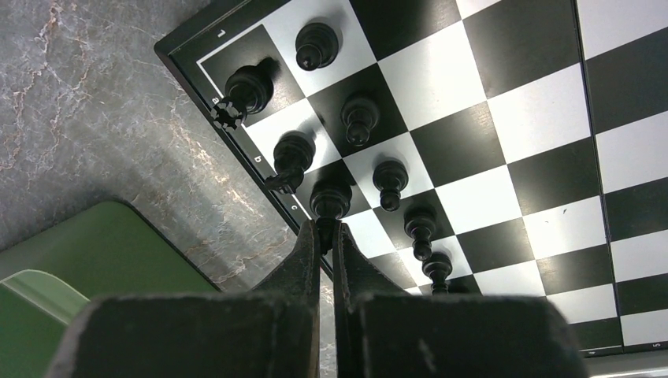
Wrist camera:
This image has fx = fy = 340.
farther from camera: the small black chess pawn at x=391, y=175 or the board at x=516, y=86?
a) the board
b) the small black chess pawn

b)

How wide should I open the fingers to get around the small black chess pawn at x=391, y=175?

1.4 centimetres

